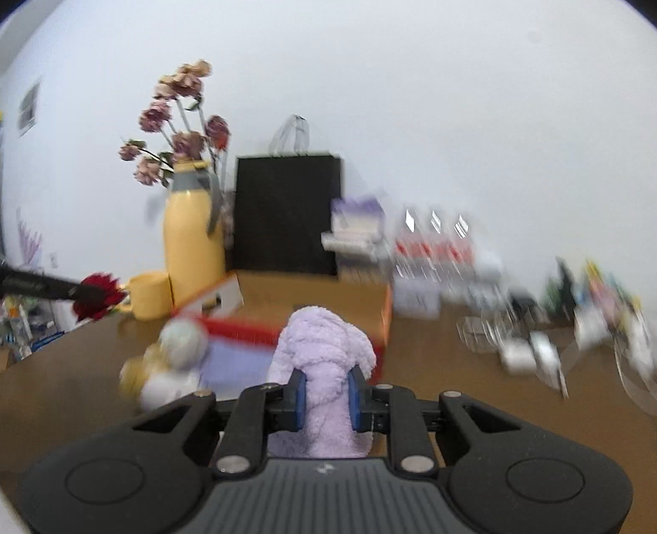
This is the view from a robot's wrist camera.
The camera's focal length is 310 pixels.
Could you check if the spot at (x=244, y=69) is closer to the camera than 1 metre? yep
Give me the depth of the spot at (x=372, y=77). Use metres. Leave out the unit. 0.653
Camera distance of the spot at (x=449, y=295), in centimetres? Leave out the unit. 69.9
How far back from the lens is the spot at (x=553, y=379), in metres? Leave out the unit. 0.372
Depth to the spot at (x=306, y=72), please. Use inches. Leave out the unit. 27.2
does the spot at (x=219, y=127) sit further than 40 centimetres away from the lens yep
